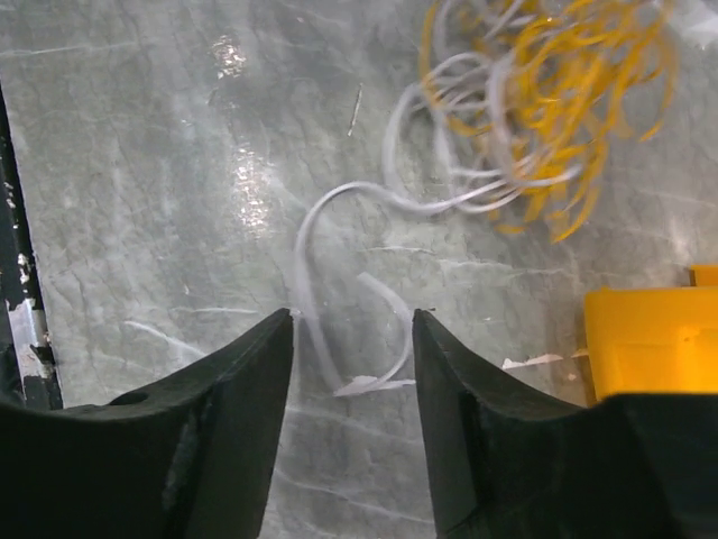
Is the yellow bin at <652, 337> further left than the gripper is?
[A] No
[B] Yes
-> A
